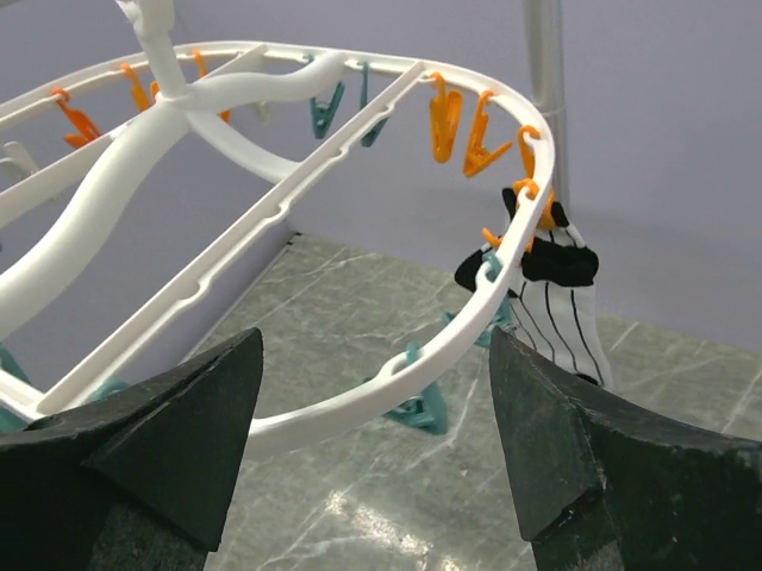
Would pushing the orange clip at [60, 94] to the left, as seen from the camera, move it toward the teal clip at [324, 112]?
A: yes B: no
B
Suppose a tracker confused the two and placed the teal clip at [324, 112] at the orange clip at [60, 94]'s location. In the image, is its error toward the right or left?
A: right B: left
B
